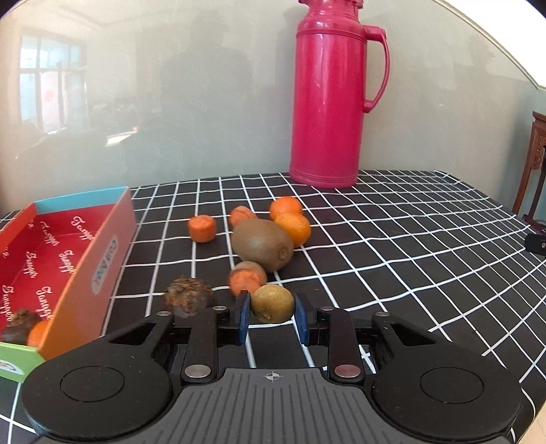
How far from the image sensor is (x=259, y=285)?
19.5cm

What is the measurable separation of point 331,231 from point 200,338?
253 mm

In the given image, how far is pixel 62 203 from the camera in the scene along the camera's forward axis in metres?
0.26

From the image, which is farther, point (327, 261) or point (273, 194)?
point (273, 194)

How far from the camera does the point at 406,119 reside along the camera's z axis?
52.6cm

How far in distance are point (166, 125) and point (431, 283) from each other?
0.49m

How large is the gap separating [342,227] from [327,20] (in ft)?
1.10

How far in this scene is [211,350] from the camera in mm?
71

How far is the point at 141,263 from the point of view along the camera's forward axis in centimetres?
24.2

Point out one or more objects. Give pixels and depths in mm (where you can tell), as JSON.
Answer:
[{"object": "large kiwi", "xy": [263, 244], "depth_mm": 215}, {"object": "tangerine", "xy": [38, 333]}, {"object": "dark rough fruit", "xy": [187, 296], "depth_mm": 175}, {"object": "tall pink thermos", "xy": [329, 99], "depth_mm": 367}, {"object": "small greenish-brown round fruit", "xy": [272, 303], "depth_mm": 130}, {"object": "red box", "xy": [51, 260]}]

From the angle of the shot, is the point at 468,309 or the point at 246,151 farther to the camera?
the point at 246,151

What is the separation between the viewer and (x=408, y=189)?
45.8 centimetres

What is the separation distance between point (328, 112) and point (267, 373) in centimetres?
40.9

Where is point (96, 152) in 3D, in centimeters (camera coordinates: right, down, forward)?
(-35.9, -16.9, 40.7)

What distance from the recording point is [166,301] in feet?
0.57

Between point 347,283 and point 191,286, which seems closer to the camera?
point 191,286

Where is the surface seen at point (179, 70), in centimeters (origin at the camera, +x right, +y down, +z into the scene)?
(-17.3, -30.7, 37.8)

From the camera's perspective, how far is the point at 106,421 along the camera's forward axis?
35mm
